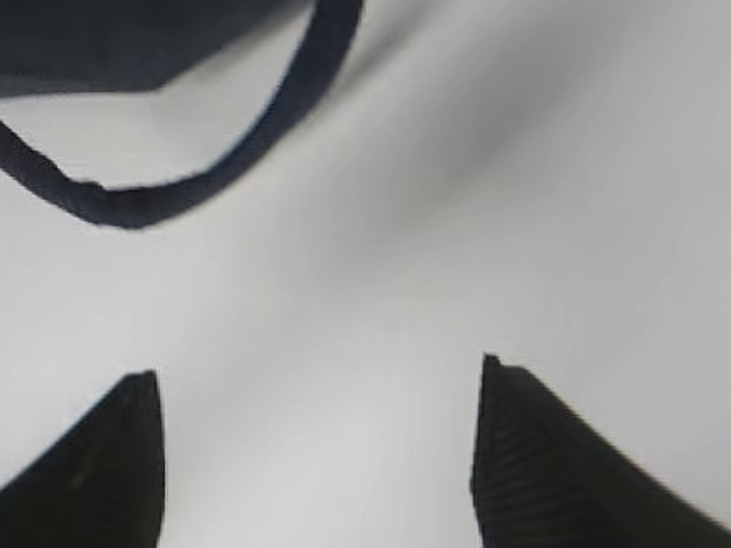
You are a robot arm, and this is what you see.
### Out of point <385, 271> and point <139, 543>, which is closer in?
Point <139, 543>.

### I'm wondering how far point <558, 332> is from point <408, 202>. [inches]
3.5 in.

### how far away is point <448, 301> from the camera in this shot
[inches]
14.3 in.

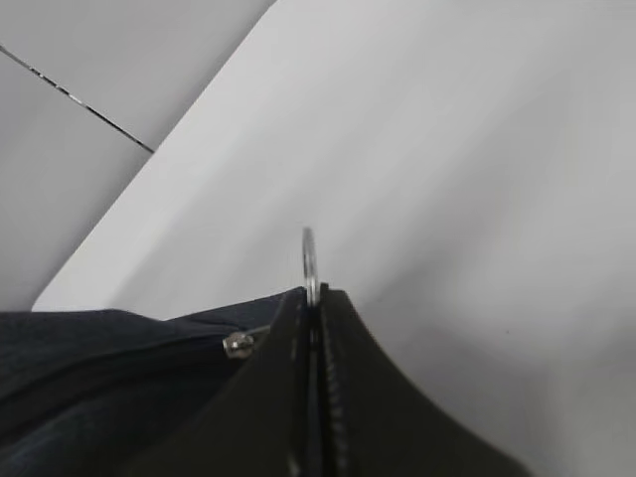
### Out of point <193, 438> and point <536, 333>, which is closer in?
Point <193, 438>.

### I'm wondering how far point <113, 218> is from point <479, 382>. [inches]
24.8 in.

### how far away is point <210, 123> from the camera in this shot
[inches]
25.9 in.

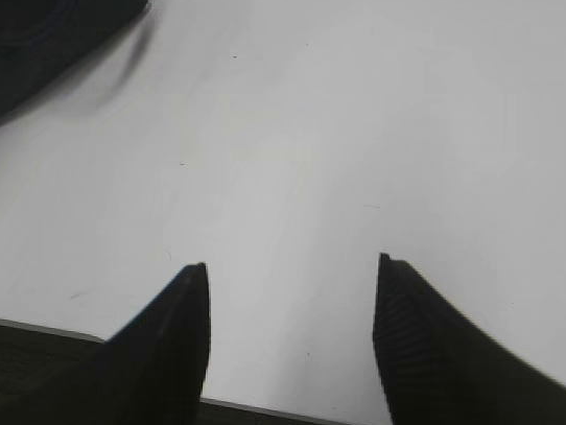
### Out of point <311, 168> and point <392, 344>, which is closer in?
Point <392, 344>.

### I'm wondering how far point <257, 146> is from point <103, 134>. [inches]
4.9 in.

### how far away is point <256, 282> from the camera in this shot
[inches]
13.8 in.

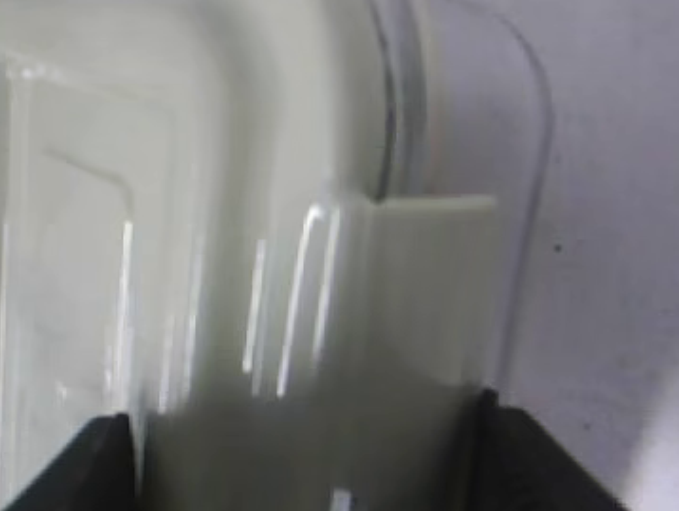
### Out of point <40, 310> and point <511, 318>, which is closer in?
Point <40, 310>.

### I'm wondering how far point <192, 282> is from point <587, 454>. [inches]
3.0 in.

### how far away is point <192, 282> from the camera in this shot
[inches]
4.1 in.

